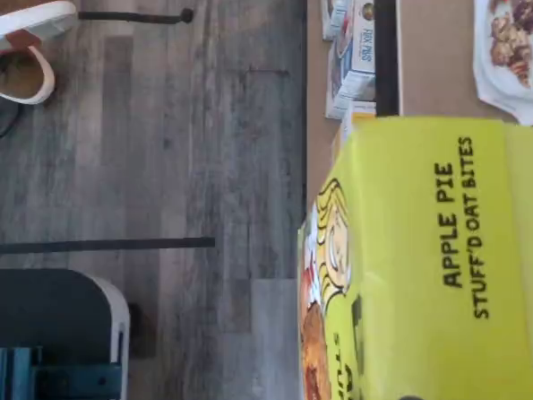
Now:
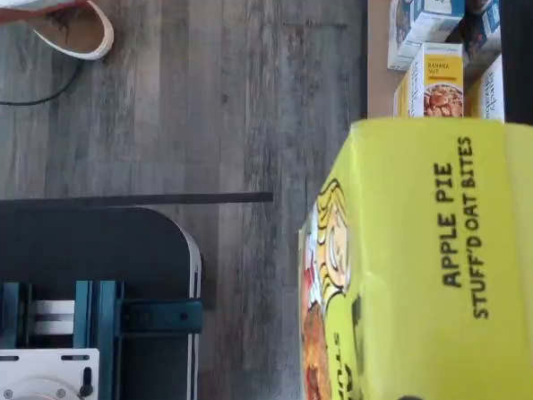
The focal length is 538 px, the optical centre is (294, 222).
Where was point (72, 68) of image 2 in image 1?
[13, 112]
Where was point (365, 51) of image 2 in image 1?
[306, 98]
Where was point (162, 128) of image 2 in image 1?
[103, 173]
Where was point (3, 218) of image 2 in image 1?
out of view
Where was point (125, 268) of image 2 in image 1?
[46, 331]
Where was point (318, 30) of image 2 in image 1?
[261, 77]
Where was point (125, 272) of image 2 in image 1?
[46, 335]
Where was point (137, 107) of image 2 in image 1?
[78, 151]
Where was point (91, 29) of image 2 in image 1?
[31, 74]
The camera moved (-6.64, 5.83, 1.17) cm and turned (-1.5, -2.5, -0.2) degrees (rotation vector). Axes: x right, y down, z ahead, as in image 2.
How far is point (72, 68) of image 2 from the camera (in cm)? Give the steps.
In image 1: (13, 112)
Lens distortion: small
Without the rotation = (13, 112) rotated by (1.5, 2.5, 0.2) degrees = (41, 99)
Shift in x = 41 − 72 = -31 px
Pixels from centre = 41 − 294 = -253 px
Depth = (focal length × move right − pixels from centre × move ahead) ÷ shift = (538 × (-6.64) − (-253) × 1.17) ÷ (-31) = (-3572.32 − (-296.01)) ÷ (-31) = -3276.31 ÷ (-31) = 105.7 cm
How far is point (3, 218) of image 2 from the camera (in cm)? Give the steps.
In image 1: out of view, so can't triangulate
Estimated depth ≈ 67.9 cm
